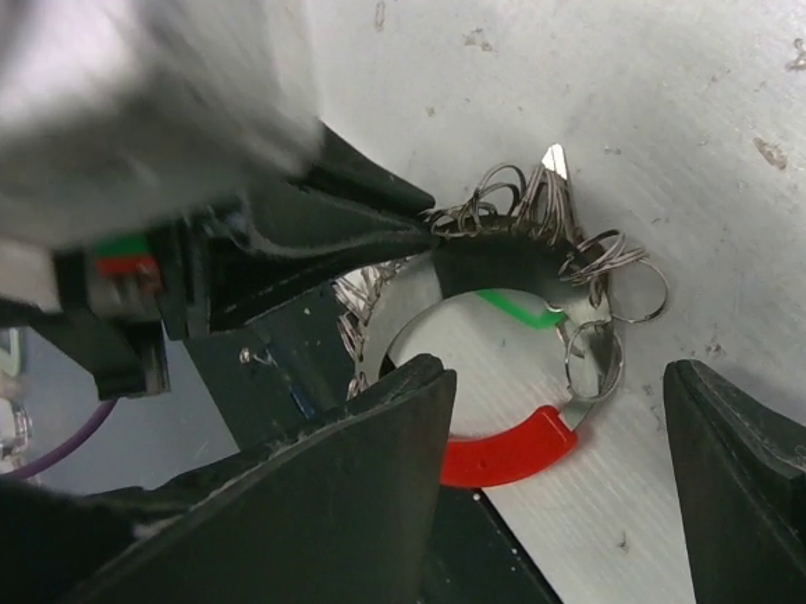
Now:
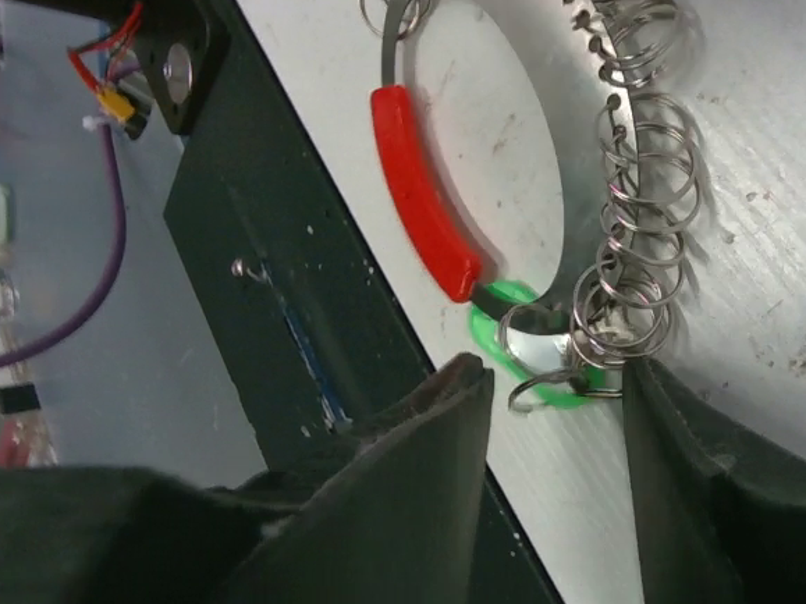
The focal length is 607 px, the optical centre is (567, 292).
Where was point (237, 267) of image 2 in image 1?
[244, 355]
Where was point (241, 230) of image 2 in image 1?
[248, 326]
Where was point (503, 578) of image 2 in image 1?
[507, 593]
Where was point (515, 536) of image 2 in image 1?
[513, 551]
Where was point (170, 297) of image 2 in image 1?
[183, 395]
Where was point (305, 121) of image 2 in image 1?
hidden
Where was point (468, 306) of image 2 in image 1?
moved
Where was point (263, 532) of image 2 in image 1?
on the gripper
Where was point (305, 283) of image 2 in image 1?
[307, 359]
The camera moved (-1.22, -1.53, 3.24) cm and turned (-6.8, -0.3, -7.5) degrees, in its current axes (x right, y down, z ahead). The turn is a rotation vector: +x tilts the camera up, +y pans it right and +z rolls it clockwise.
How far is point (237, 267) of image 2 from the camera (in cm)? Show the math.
Same point in image 1: (244, 355)
Lens distortion: small
Without the rotation = (244, 355) rotated by (6.8, 0.3, 7.5) degrees = (248, 241)
Disparity in y = 241 - 267 = -26 px
Pixels from centre = 241 - 292 = -51 px
Depth = (focal length · move down - pixels from centre · move ahead) / disparity = (607 · (-1.53) - (-51) · 3.24) / (-26) = (-928.71 - (-165.24)) / (-26) = -763.47 / (-26) = 29.4 cm
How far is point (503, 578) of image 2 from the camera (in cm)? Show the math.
Same point in image 1: (507, 593)
Lens distortion: small
Without the rotation = (507, 593) rotated by (6.8, 0.3, 7.5) degrees = (481, 498)
Disparity in y = 498 - 578 = -80 px
Pixels from centre = 498 - 292 = 206 px
Depth = (focal length · move down - pixels from centre · move ahead) / disparity = (607 · (-1.53) - 206 · 3.24) / (-80) = (-928.71 - 667.44) / (-80) = -1596.15 / (-80) = 20.0 cm
